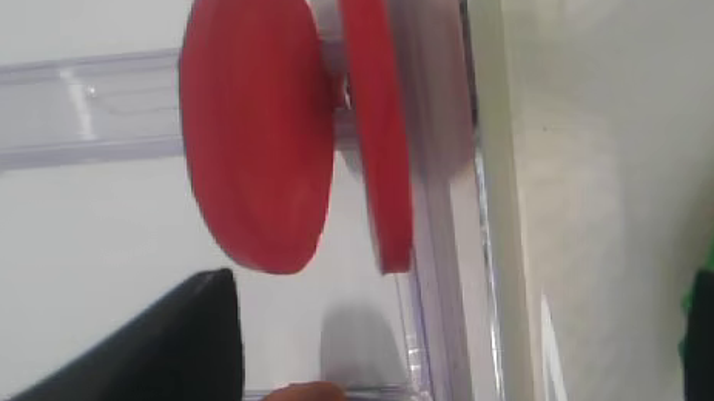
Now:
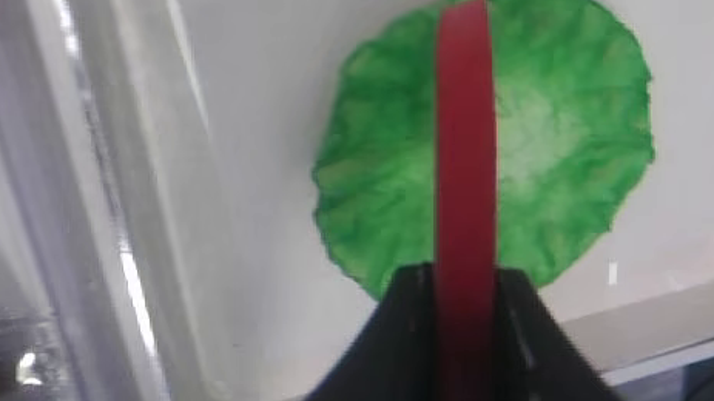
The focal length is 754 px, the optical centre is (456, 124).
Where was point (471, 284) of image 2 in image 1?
moved
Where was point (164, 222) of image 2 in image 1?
[528, 323]
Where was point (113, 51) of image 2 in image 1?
[506, 159]
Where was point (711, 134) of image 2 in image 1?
out of view
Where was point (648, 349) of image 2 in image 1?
out of view
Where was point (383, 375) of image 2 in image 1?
on the gripper
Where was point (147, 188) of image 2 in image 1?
[517, 288]
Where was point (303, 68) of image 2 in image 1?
[680, 190]
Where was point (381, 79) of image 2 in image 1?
out of view
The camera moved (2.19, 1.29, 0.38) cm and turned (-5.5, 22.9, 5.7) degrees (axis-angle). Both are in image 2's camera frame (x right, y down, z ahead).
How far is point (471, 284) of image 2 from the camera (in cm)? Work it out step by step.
In image 1: it moved, so can't triangulate
Depth by eye: about 10.4 cm
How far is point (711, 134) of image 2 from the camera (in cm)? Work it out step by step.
In image 1: out of view, so can't triangulate
Depth by eye: about 31.4 cm
